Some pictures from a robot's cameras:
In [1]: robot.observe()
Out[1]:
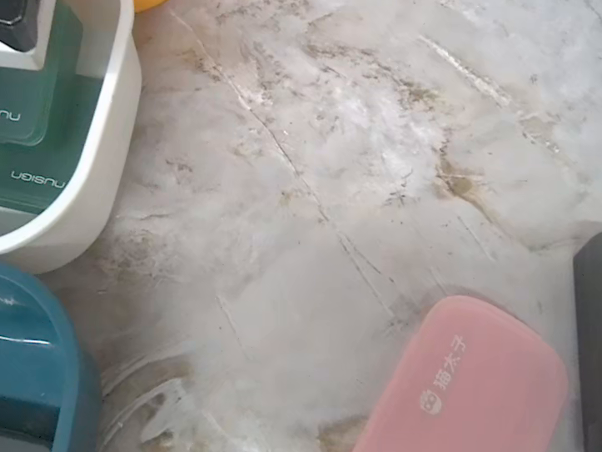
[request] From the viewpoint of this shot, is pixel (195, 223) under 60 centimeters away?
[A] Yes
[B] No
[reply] A
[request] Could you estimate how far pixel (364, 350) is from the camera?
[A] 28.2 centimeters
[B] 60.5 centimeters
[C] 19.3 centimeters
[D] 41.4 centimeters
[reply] A
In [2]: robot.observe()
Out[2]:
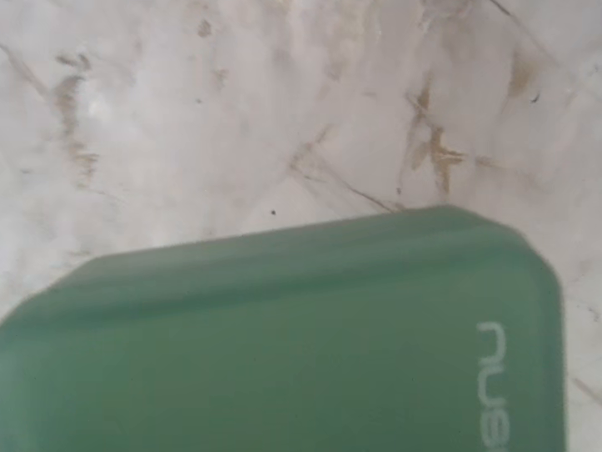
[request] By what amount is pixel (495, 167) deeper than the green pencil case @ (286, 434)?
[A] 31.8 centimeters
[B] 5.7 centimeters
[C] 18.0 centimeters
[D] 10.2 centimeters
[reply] D
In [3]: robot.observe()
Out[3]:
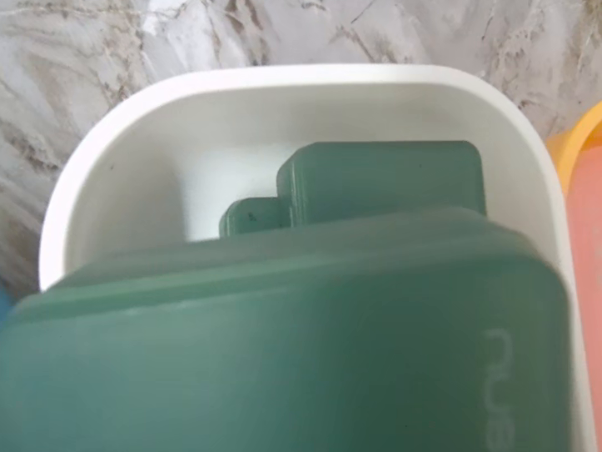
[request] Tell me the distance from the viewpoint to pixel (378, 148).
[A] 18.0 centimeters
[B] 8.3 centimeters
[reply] A
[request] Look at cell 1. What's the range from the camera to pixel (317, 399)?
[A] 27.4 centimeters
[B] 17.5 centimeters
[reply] A
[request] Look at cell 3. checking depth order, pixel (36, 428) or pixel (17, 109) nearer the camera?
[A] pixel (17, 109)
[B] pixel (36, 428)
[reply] B
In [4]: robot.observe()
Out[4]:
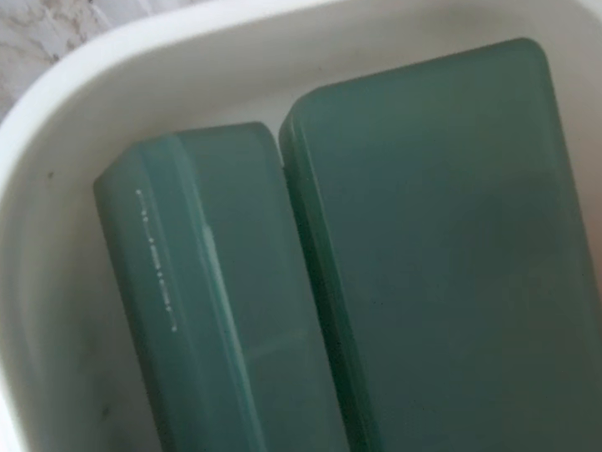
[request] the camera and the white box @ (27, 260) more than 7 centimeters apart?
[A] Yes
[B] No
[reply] A
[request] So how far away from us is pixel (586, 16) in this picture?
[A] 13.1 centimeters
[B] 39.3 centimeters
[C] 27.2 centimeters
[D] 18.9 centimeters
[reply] A
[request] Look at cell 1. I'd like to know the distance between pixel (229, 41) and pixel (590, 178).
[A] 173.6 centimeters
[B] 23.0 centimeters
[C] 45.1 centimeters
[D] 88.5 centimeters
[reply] B
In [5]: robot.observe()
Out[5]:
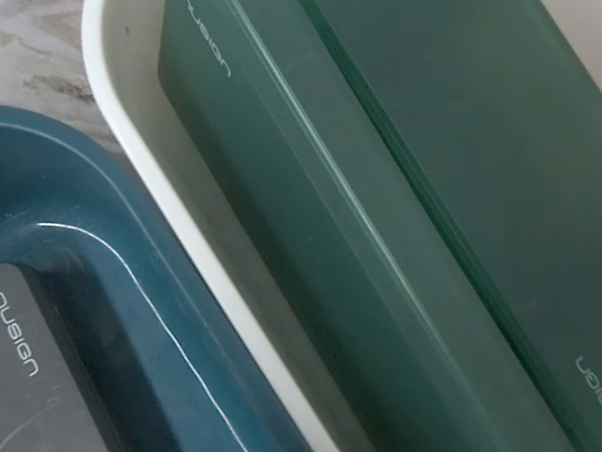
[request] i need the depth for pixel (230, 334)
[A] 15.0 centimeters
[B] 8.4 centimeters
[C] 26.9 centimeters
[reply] A
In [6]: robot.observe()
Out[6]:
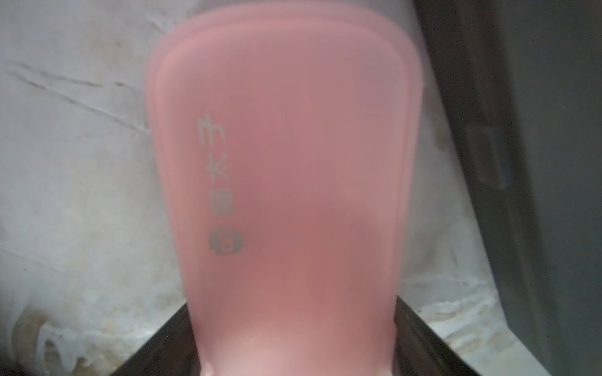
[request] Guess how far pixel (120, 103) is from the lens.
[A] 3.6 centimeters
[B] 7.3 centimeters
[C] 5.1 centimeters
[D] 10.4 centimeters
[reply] B
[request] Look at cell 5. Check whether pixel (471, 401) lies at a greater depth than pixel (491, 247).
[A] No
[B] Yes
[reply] A
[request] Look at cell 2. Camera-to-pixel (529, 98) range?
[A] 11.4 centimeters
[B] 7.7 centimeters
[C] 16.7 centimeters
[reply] C
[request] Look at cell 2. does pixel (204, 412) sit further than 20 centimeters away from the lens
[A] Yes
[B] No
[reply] B
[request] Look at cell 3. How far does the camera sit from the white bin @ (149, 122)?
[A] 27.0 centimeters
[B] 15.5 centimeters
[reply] B
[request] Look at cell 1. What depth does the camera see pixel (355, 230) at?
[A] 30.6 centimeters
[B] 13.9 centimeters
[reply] A
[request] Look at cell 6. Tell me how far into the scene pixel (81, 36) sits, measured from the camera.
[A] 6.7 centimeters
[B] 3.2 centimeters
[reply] A
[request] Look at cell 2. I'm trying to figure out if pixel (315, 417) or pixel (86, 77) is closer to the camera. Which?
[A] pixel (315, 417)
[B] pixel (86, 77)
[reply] A
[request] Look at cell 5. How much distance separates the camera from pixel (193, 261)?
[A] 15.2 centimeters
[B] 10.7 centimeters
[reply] A
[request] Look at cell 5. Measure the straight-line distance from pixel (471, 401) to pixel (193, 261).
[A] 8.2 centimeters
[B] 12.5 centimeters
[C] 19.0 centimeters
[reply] A
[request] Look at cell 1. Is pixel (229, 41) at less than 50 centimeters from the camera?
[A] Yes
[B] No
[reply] A
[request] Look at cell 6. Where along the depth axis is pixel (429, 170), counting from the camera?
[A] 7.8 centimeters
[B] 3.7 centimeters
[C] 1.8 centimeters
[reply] A
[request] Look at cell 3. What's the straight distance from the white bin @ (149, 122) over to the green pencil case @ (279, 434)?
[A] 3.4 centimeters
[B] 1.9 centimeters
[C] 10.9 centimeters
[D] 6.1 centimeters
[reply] C
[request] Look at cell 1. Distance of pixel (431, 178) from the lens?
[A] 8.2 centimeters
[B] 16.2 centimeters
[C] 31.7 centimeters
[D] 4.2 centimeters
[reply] C
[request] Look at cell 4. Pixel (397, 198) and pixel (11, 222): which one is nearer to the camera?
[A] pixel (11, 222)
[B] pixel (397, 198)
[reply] A
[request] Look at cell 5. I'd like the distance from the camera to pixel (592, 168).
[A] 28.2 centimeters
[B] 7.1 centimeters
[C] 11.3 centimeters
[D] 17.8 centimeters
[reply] D
